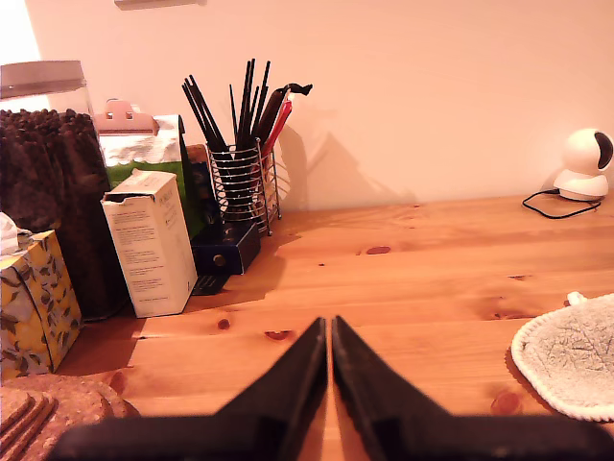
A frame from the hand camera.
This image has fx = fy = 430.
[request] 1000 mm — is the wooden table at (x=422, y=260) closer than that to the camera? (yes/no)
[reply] yes
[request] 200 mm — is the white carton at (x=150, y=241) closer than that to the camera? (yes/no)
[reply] no
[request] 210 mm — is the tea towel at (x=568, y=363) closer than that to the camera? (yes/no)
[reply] no
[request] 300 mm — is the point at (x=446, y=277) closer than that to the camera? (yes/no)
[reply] no
